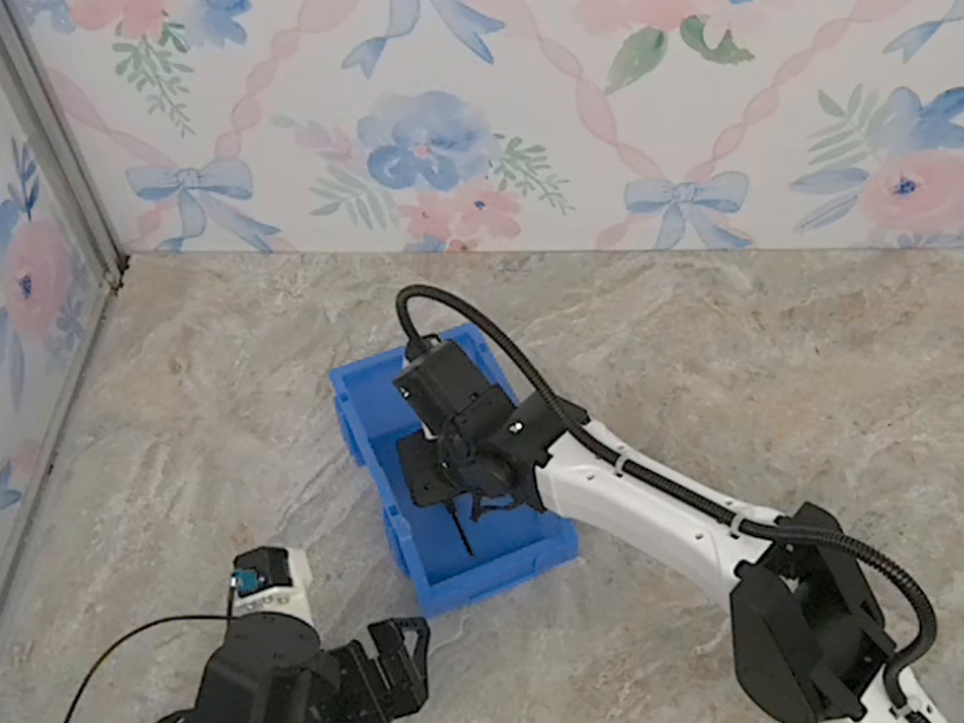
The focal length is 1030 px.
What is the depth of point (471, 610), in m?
0.951
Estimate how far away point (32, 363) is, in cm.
111.0
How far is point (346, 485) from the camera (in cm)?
103.3
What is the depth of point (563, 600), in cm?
95.5
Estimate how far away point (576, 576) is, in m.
0.969
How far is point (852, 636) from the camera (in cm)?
68.2
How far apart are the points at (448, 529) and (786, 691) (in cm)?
43.0
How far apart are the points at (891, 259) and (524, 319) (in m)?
0.447
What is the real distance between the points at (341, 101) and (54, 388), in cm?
46.0
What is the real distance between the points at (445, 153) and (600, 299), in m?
0.241
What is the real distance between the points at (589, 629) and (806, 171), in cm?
57.6
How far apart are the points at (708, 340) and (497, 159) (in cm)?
31.0
